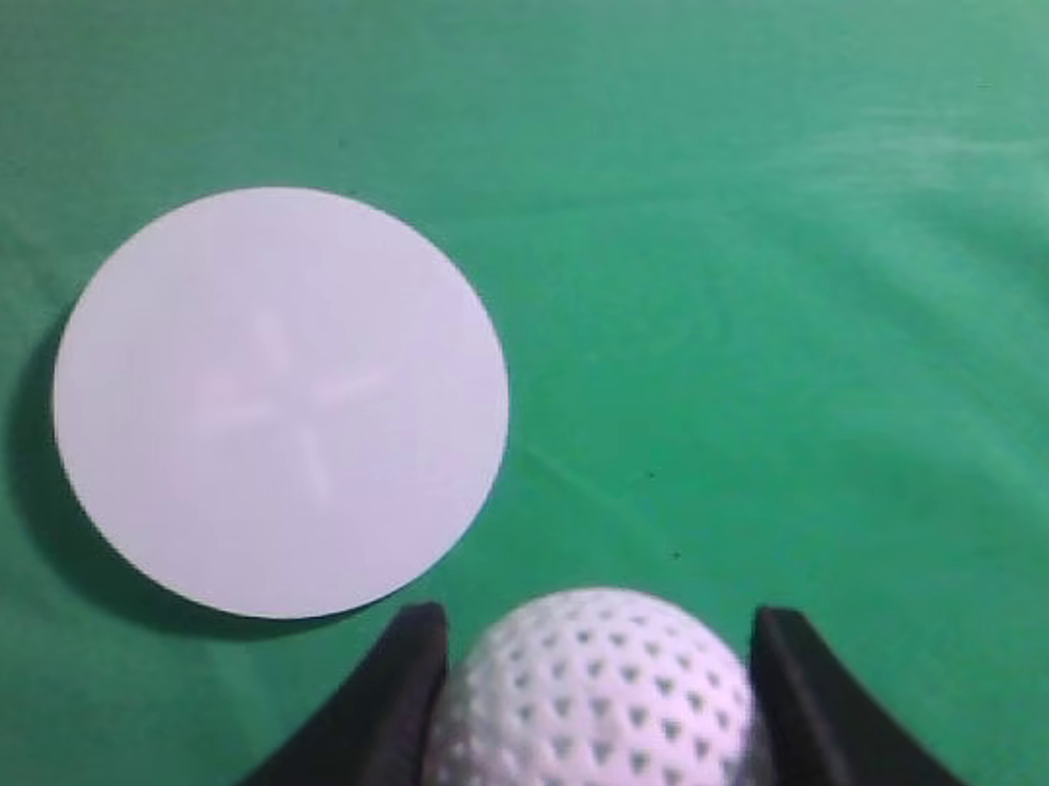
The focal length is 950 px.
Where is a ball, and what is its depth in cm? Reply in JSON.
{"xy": [598, 767], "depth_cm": 8.8}
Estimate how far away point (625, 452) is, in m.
0.278
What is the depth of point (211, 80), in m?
0.280
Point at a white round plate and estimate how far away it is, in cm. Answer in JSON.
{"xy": [283, 397], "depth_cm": 26.7}
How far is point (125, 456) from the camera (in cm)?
25.9
